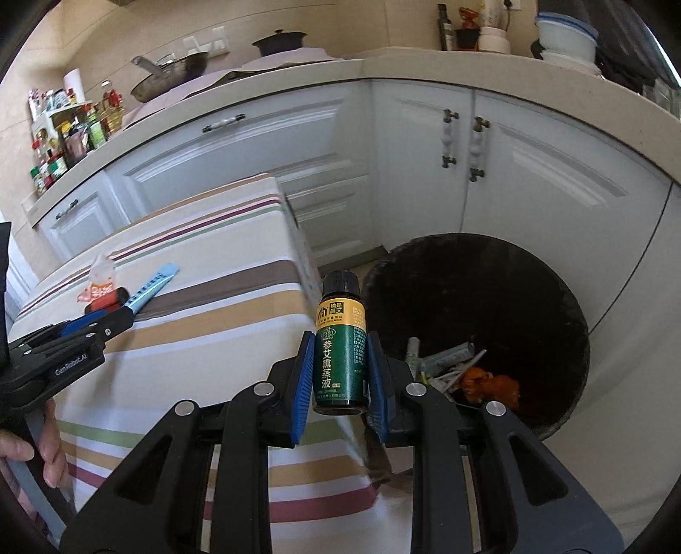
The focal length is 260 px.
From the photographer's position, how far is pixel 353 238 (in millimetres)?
962

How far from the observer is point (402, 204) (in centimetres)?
73.9

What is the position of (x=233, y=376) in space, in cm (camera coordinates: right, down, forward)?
(-6.8, 6.4, 14.6)

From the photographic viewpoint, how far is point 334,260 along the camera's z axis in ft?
3.293

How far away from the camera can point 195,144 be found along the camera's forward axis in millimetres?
561

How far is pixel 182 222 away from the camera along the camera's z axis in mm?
320

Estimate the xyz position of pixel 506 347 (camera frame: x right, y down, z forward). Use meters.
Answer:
(0.251, 0.109, 0.332)

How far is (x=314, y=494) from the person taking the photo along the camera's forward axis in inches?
3.64

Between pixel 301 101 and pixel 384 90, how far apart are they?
0.221 meters

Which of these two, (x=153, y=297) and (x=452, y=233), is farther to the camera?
(x=452, y=233)

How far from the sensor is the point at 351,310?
0.119 m

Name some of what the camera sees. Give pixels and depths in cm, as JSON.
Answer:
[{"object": "small green bottle", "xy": [341, 354], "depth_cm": 10.5}, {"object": "black-lined trash bin", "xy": [480, 307], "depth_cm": 35.1}]

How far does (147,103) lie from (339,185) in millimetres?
738

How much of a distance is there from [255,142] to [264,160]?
6.1 cm

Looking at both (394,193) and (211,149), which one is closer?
(211,149)

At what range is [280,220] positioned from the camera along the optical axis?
0.273m

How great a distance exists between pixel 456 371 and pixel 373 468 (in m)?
0.239

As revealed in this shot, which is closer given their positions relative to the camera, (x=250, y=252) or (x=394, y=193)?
(x=250, y=252)
